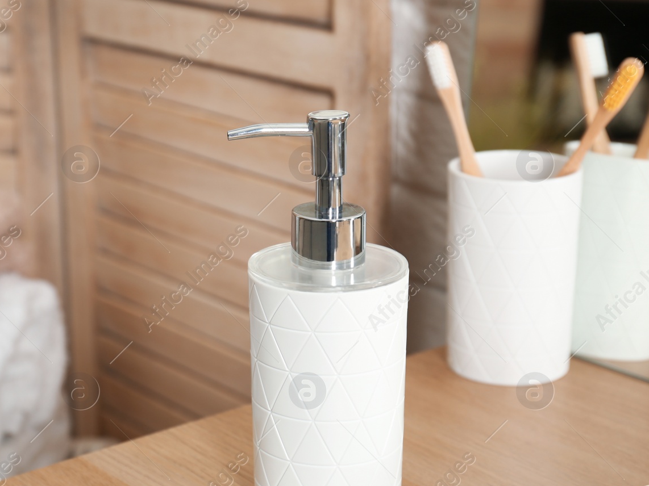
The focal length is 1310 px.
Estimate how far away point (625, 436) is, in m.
0.644
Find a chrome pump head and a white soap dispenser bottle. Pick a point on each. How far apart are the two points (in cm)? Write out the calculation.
Chrome pump head: at (328, 211), depth ~ 55.8 cm
White soap dispenser bottle: at (326, 357), depth ~ 55.5 cm
Gap across the image ~ 6.2 cm
Depth gap = 55.8 - 55.5 = 0.3 cm
Distance = sqrt(gap across the image**2 + depth gap**2) = sqrt(6.2**2 + 0.3**2) = 6.2 cm
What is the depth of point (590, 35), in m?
0.698
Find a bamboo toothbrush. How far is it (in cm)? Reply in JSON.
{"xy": [452, 102], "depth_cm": 67.0}
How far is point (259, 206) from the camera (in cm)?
87.0
